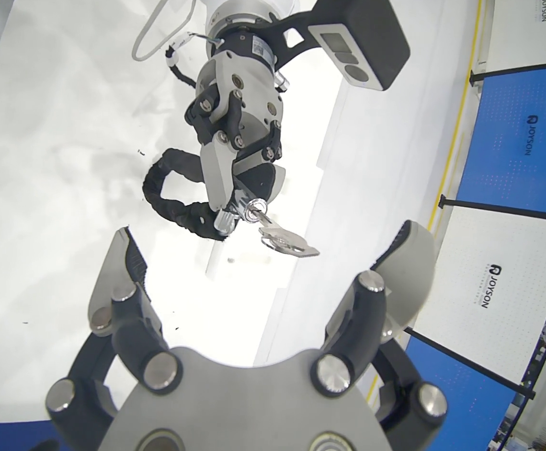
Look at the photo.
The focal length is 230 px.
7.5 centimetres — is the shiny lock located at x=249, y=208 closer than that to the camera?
no

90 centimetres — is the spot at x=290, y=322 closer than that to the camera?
no

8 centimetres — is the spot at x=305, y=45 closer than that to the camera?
no

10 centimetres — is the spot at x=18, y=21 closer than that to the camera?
no

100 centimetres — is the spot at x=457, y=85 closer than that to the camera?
no

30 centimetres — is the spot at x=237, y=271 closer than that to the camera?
no

